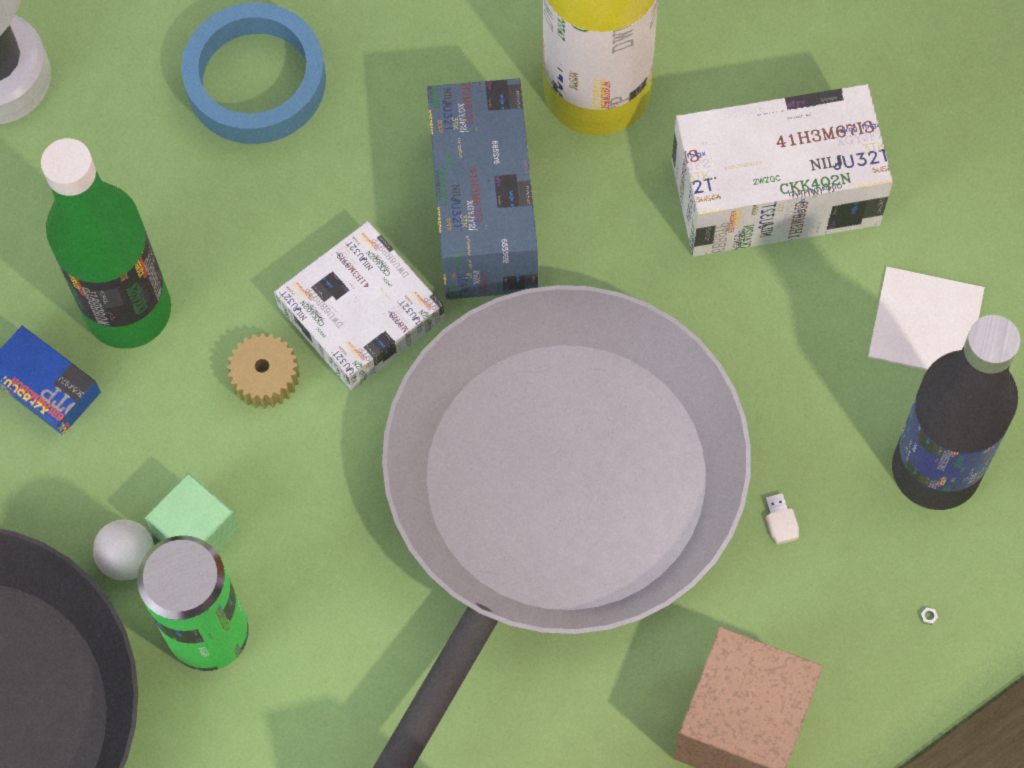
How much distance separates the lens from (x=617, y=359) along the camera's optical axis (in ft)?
5.523

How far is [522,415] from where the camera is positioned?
5.480ft

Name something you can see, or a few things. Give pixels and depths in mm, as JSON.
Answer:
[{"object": "can", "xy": [193, 602], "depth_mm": 1493}, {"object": "box", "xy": [780, 170], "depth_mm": 1657}]

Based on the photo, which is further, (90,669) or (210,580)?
(90,669)

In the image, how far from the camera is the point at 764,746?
151.5 cm

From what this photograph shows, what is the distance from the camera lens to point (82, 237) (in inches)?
60.86

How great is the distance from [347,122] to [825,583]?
1.534ft

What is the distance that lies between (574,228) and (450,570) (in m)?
0.267

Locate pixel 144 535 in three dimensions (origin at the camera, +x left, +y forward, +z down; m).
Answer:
(0.239, 1.616, 0.099)

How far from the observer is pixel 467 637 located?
5.154 ft

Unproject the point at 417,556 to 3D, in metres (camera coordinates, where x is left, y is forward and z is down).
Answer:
(0.061, 1.594, 0.111)

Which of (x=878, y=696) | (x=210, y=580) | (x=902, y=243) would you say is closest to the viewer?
(x=210, y=580)

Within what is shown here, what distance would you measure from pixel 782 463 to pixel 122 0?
58.3 cm

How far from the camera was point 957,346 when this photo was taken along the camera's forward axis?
66.30 inches

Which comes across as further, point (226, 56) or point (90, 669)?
point (226, 56)

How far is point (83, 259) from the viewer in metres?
1.561

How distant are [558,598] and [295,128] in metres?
0.389

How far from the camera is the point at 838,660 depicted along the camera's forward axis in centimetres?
161.1
